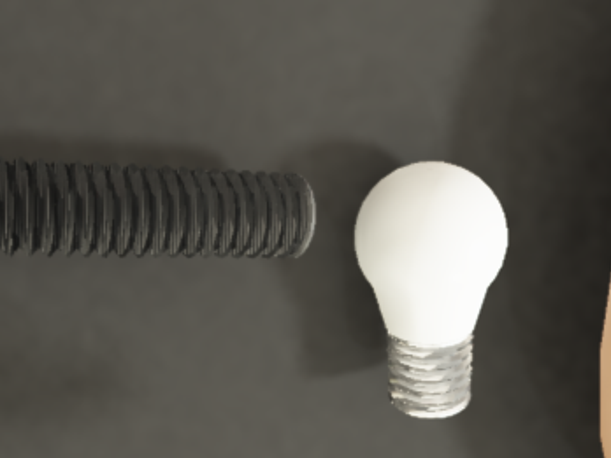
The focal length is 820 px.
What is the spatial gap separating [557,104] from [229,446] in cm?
8.2

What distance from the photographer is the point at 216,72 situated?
0.115 metres

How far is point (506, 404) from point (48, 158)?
0.336ft

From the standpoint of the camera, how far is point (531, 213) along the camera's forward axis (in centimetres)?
14.9

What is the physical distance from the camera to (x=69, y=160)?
0.357ft

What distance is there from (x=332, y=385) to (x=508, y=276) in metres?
0.039

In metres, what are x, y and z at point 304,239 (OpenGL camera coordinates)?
(0.000, -0.001, -0.109)

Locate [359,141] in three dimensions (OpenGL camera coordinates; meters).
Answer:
(0.008, 0.014, -0.128)

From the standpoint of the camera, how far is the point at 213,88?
11.5cm

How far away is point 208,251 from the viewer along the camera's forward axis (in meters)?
0.105

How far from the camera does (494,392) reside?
160 millimetres

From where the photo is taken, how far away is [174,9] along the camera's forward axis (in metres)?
0.109

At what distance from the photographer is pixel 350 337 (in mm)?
139
